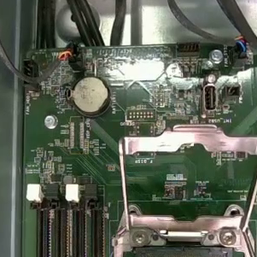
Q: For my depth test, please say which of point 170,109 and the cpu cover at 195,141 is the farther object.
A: Point 170,109
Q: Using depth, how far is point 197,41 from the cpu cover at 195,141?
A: About 94 millimeters
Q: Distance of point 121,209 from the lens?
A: About 184 millimeters
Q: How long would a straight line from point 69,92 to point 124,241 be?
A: About 88 millimeters
